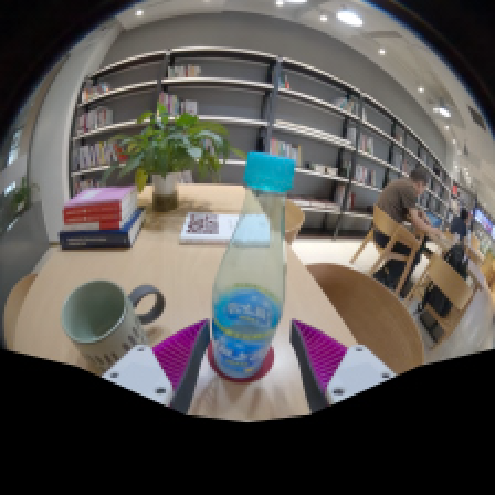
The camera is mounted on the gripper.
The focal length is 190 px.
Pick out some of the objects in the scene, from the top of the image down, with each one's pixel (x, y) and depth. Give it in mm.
white book: [191, 107]; 1429 mm
green potted plant: [166, 146]; 432 mm
wooden chair: [295, 217]; 832 mm
white book: [197, 226]; 498 mm
wooden chair: [396, 233]; 1130 mm
blue book: [124, 237]; 381 mm
plastic bottle: [248, 292]; 129 mm
wooden chair: [374, 317]; 391 mm
red coaster: [268, 361]; 219 mm

